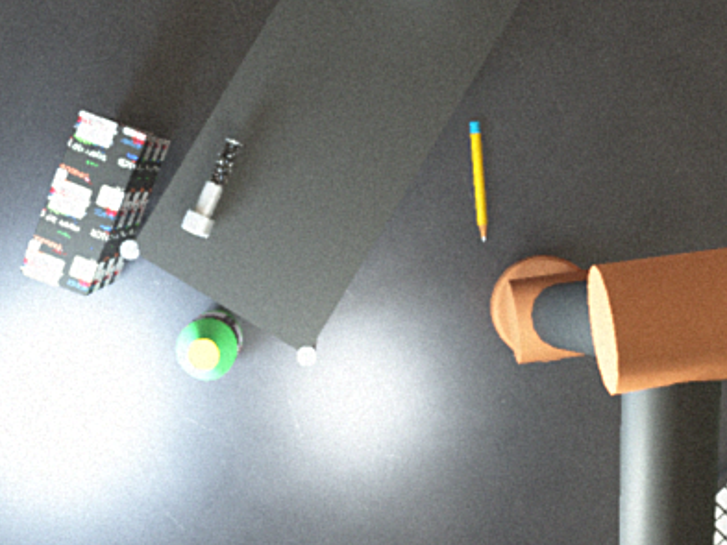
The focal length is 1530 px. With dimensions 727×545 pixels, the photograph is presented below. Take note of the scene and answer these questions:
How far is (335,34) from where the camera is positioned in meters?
1.32

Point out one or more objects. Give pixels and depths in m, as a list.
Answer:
- pen (480,178): 1.595 m
- bolt (211,193): 1.309 m
- box (95,204): 1.386 m
- bottle (209,344): 1.452 m

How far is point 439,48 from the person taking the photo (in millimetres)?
1325

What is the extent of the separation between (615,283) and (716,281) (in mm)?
61

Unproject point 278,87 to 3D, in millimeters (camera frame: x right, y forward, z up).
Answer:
(-74, 1324, 161)

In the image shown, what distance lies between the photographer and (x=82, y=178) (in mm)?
1384

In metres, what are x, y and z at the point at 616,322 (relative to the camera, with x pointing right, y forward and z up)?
(0.153, 0.937, -0.030)

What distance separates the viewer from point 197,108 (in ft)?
5.23

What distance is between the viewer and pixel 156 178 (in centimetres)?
159.8

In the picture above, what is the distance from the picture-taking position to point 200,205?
1.31 meters

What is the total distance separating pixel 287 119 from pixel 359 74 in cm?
7.4

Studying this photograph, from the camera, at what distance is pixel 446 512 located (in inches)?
64.02

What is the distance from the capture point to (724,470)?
1627 mm
